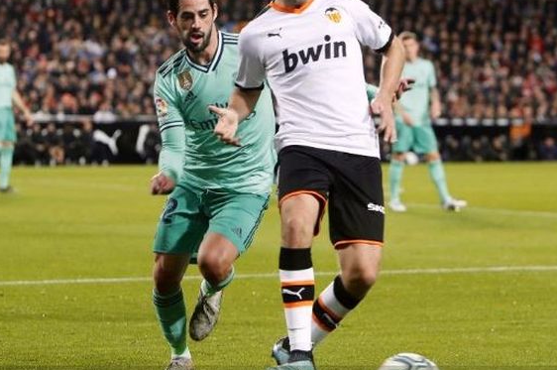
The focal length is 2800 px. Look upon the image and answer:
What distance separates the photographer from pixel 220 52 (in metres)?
16.4

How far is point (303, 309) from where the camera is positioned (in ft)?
46.1

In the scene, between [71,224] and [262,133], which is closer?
[262,133]

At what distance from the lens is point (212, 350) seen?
17.3 meters

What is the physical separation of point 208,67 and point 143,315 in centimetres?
440

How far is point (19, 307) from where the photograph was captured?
69.2 ft

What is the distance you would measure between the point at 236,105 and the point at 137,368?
1739 millimetres

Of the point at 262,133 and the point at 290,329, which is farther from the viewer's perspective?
the point at 262,133

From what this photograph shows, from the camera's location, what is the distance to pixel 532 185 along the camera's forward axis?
52.5 meters

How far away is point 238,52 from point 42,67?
5599 centimetres

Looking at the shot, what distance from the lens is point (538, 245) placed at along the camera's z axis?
30781mm

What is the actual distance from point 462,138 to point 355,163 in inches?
2373

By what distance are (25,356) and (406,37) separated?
74.7ft

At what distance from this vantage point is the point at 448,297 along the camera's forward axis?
22.6 meters

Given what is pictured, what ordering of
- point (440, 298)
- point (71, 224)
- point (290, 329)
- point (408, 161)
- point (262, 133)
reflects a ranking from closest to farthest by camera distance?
point (290, 329), point (262, 133), point (440, 298), point (71, 224), point (408, 161)

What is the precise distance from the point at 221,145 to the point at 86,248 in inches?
548

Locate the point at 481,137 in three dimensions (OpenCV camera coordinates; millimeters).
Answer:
(5440, -1277, 75158)

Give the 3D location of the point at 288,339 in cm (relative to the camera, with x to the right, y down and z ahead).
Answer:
(5, 79, 1434)

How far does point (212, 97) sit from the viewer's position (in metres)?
16.1

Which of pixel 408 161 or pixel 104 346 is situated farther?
pixel 408 161

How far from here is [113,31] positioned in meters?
79.1

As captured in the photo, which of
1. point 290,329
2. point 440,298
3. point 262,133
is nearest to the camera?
point 290,329

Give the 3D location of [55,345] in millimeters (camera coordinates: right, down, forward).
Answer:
(-1394, 1001, 17477)
